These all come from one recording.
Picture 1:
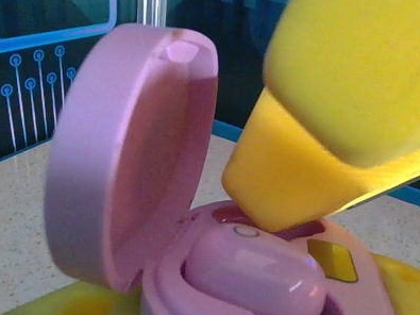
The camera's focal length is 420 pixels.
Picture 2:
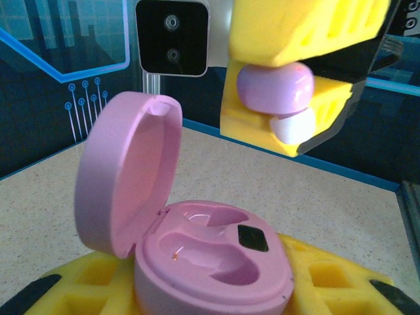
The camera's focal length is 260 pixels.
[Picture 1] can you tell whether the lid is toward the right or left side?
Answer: left
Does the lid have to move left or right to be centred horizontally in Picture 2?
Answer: right
